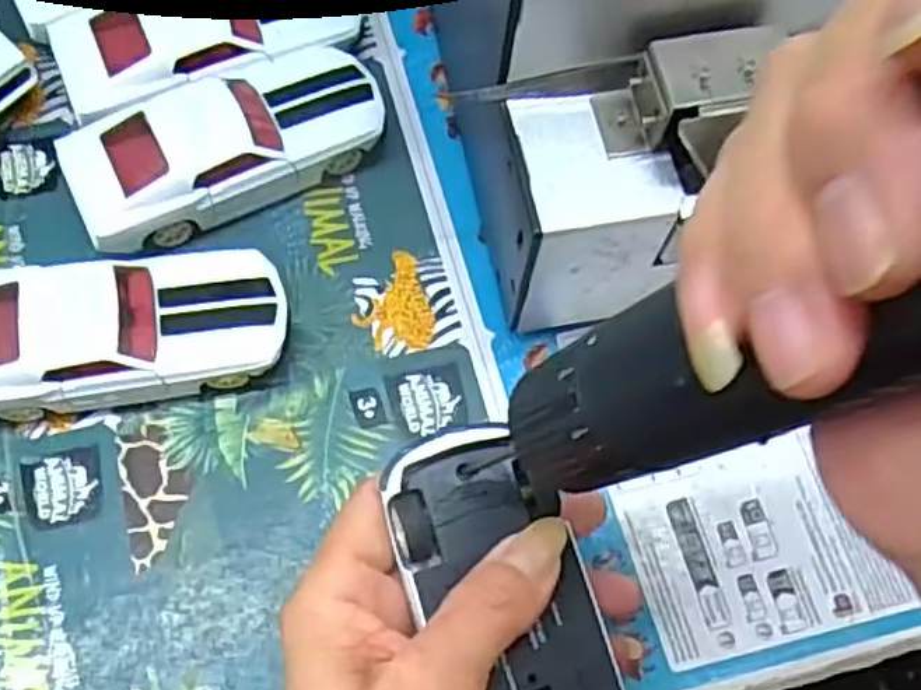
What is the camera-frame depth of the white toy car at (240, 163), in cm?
36.4
